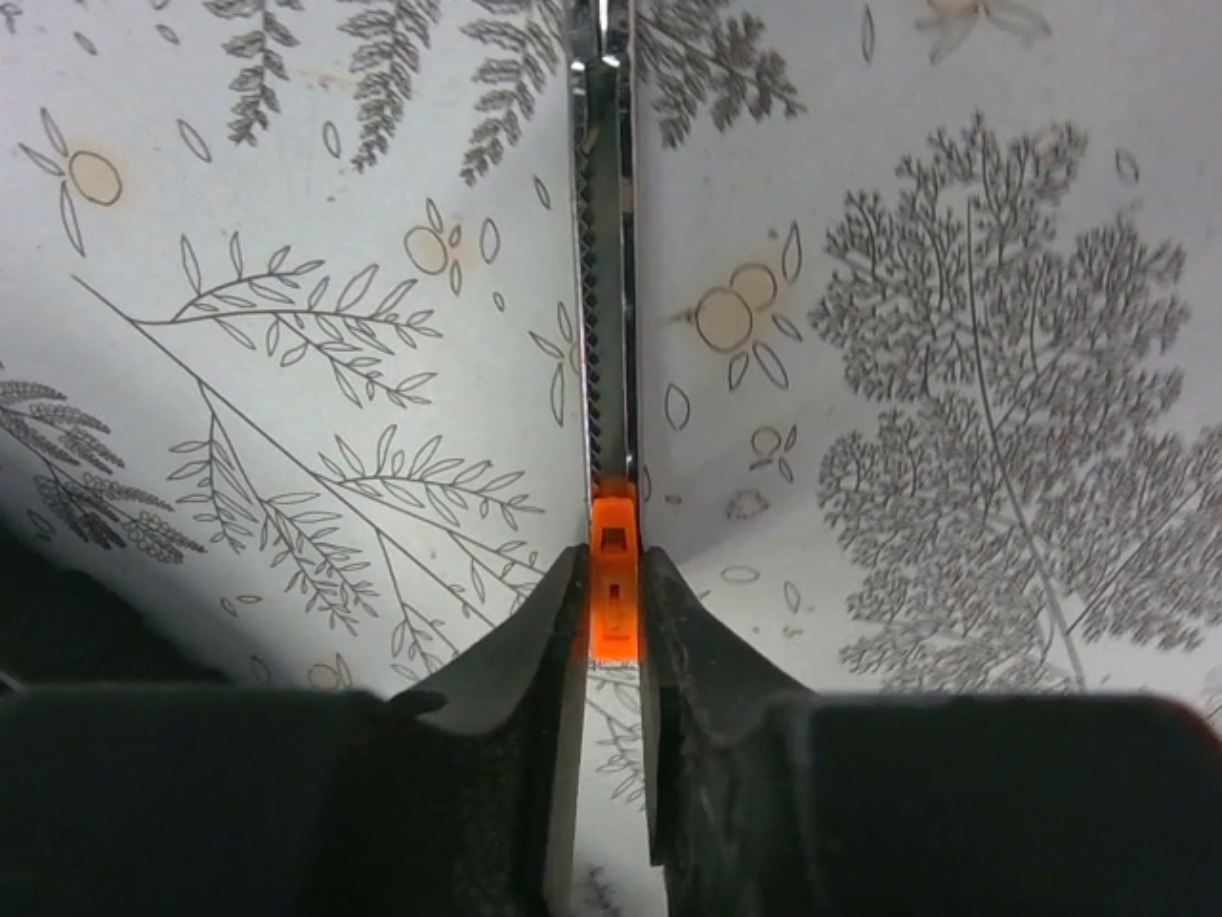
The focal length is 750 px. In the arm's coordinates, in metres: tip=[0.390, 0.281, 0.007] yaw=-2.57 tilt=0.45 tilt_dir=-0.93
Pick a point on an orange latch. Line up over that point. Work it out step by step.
Orange latch: pixel (613, 520)
Going straight down, the gripper lands at: (614, 560)
Offset right in the image ≈ 0.000 m
Offset up in the image ≈ 0.012 m
Image right, in the arm's axes = (cos(yaw), sin(yaw)) = (cos(-2.57), sin(-2.57)) = (-0.841, -0.541)
Image up, in the arm's axes = (-sin(yaw), cos(yaw)) = (0.541, -0.841)
Move = offset right · image right + offset up · image up = 0.000 · (-0.841, -0.541) + 0.012 · (0.541, -0.841) = (0.006, -0.010) m
Goal = tip + move = (0.390, 0.281) + (0.006, -0.010) = (0.396, 0.271) m
Length of the move = √(0.006² + (-0.010)²) = 0.012 m
Lined up already (within 0.02 m)? 0.012 < 0.02, so yes
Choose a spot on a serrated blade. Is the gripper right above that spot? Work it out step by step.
Serrated blade: pixel (600, 65)
Going straight down, the gripper lands at: (614, 560)
Offset right in the image ≈ -0.002 m
Offset up in the image ≈ 0.088 m
Image right, in the arm's axes = (cos(yaw), sin(yaw)) = (cos(-2.57), sin(-2.57)) = (-0.841, -0.541)
Image up, in the arm's axes = (-sin(yaw), cos(yaw)) = (0.541, -0.841)
Move = offset right · image right + offset up · image up = -0.002 · (-0.841, -0.541) + 0.088 · (0.541, -0.841) = (0.049, -0.073) m
Goal = tip + move = (0.390, 0.281) + (0.049, -0.073) = (0.439, 0.208) m
Length of the move = √(0.049² + (-0.073)²) = 0.088 m
Lined up (within 0.02 m)? 0.088 ≥ 0.02, so no
